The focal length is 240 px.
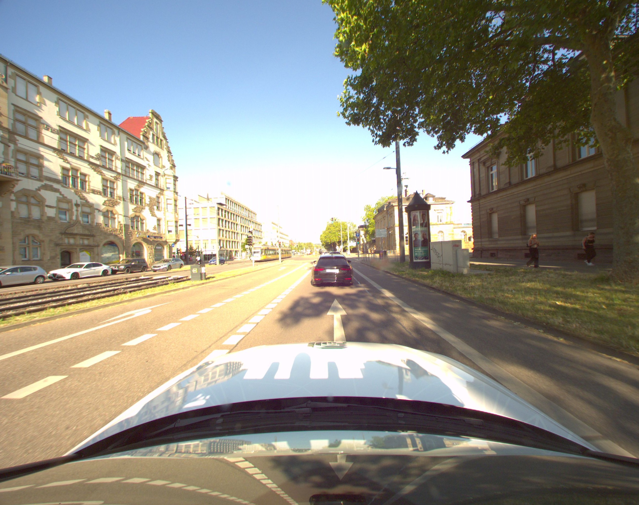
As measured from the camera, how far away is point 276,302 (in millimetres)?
7237

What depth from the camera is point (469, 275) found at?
33.8ft

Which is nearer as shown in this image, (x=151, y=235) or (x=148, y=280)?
(x=148, y=280)

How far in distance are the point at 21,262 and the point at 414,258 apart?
32526 millimetres

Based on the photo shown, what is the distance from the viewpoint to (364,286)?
33.8 feet

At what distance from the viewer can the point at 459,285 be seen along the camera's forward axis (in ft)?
28.1

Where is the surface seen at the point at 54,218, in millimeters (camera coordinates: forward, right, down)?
(23270, -26207, -3157)

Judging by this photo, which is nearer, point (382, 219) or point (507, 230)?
point (507, 230)

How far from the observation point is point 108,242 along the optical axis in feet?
97.0

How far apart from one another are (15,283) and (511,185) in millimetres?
35822

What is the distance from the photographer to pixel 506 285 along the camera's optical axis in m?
7.54

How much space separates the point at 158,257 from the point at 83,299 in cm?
3379

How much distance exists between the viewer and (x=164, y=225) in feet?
128

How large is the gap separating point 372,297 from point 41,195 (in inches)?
1266

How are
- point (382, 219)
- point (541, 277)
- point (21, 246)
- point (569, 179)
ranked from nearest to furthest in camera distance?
point (541, 277) < point (569, 179) < point (21, 246) < point (382, 219)

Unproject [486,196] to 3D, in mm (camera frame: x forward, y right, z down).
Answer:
(20412, 13897, -4576)

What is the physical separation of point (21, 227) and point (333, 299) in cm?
2983

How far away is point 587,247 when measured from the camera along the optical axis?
1161 cm

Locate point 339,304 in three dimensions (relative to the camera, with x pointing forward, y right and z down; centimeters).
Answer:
(678, 45, 149)

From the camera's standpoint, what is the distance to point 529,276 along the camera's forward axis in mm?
8971

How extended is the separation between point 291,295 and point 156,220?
127ft

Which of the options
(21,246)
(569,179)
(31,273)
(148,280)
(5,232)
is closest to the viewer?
(569,179)
